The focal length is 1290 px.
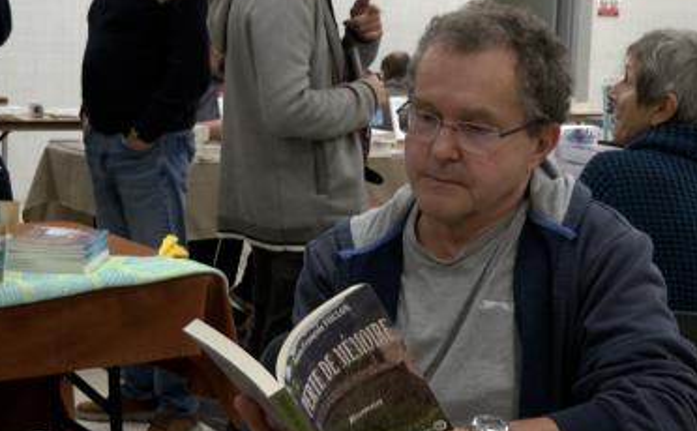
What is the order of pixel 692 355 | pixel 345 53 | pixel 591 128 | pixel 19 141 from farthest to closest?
pixel 19 141 → pixel 591 128 → pixel 345 53 → pixel 692 355

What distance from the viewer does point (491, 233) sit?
180 cm

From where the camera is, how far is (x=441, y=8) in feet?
31.1

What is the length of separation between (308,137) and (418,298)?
4.49ft

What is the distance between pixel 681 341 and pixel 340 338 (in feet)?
1.65

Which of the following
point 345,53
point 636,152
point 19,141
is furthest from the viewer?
point 19,141

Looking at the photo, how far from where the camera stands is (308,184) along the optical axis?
10.5ft

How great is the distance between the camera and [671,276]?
257 centimetres

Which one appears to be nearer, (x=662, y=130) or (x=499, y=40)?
(x=499, y=40)

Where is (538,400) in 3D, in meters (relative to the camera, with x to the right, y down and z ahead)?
(0.25, 0.24, 1.70)

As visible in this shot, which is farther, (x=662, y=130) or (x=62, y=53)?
(x=62, y=53)

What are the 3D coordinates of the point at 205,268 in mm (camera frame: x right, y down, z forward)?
(-290, 108, 2611)

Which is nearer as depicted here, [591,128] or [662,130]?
[662,130]

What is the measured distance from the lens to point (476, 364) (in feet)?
5.73

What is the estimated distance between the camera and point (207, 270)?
8.55ft

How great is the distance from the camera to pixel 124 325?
2518mm

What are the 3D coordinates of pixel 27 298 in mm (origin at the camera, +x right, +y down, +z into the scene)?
(-594, 154, 2369)

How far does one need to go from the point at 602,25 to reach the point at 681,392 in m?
8.97

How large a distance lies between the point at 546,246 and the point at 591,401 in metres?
0.23

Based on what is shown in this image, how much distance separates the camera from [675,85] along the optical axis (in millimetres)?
2715

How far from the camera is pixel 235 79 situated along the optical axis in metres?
3.22

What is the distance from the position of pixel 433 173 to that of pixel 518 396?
1.04 ft

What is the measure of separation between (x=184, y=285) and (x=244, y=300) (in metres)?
2.34
